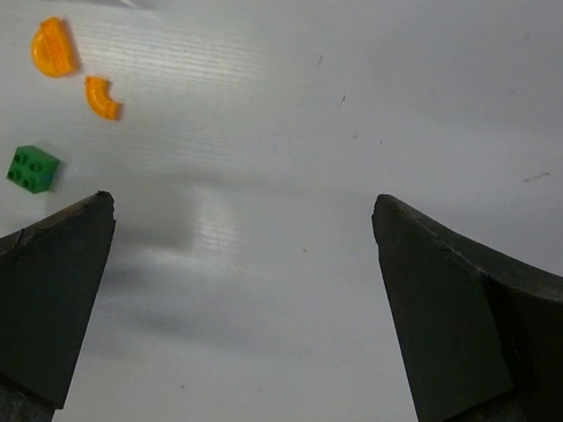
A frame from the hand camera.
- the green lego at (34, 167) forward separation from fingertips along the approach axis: 155 mm
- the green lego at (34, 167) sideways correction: 190 mm left
